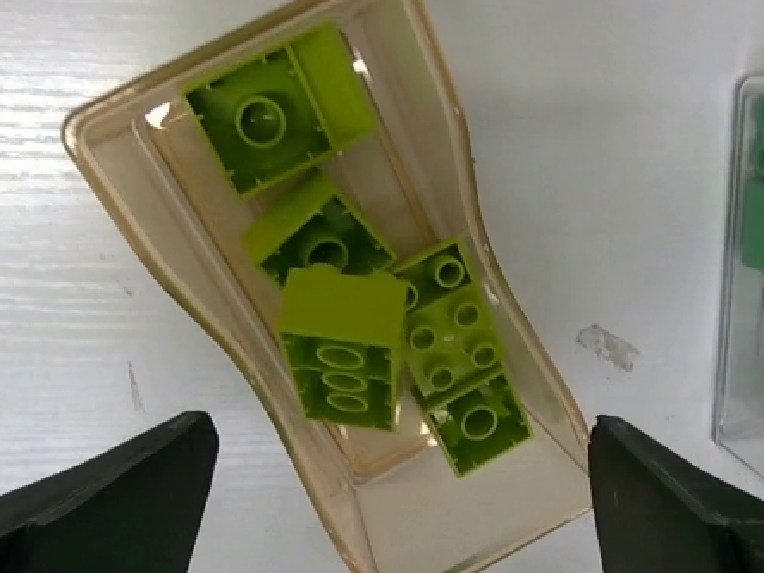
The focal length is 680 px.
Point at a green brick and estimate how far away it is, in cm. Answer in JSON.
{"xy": [291, 104], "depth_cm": 18.2}
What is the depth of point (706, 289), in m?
0.268
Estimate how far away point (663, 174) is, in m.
0.245
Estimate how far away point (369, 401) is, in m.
0.205
